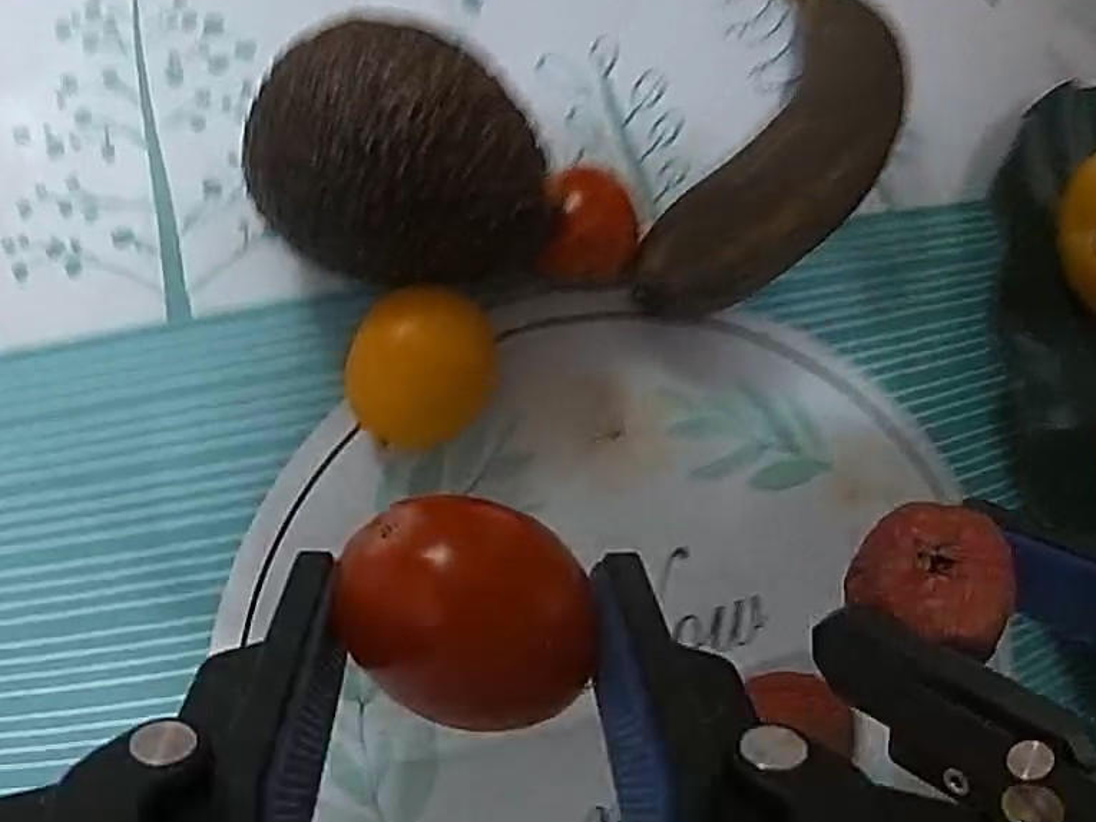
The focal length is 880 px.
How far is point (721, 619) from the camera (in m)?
0.19
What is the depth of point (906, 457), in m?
0.21
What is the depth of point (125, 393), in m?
0.20
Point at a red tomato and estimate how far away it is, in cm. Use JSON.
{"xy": [467, 607], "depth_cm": 10.6}
